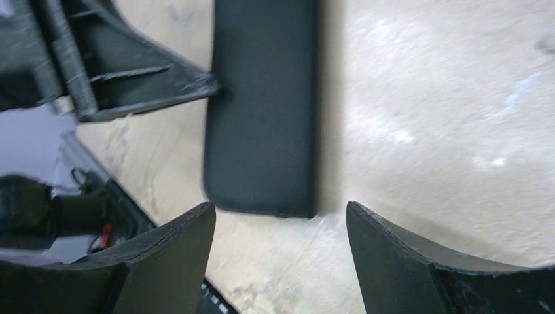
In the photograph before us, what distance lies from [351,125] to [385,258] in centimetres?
12.1

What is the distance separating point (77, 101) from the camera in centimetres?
17.3

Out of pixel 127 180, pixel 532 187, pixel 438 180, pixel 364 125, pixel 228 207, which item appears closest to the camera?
pixel 532 187

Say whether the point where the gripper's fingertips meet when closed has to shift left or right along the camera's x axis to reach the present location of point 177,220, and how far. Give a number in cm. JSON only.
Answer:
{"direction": "left", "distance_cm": 4.0}

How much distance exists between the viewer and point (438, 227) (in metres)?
0.162

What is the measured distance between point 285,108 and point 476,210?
0.436 ft

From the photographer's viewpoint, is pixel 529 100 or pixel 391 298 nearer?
pixel 391 298

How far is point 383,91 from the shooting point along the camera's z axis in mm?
188

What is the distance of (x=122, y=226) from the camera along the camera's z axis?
15.47 inches

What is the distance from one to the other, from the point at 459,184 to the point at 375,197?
49 millimetres

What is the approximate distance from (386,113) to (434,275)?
138mm

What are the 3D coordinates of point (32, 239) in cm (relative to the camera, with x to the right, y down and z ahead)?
(-30.4, 9.5, 34.1)

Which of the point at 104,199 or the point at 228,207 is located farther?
the point at 104,199

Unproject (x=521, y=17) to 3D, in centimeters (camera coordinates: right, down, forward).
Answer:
(12.3, -7.4, 14.5)

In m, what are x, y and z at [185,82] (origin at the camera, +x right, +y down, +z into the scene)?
(-0.068, -0.055, 0.197)

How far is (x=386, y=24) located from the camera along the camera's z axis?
18.9 centimetres

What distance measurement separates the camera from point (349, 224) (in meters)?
0.148

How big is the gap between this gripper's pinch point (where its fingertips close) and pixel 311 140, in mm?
72

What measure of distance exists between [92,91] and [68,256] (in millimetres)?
477

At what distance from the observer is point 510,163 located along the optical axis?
14.4 centimetres

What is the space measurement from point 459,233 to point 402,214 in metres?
0.031

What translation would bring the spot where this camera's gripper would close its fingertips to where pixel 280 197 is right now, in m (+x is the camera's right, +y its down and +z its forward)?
(0.000, 0.000, 0.054)

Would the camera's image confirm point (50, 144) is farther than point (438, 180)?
Yes

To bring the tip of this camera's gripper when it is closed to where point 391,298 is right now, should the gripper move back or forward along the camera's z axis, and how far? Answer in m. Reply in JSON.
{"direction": "back", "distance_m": 0.057}

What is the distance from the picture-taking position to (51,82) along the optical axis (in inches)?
6.68

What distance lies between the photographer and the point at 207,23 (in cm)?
31.8

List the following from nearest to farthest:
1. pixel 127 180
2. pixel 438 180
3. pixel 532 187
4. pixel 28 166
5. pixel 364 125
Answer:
1. pixel 532 187
2. pixel 438 180
3. pixel 364 125
4. pixel 127 180
5. pixel 28 166
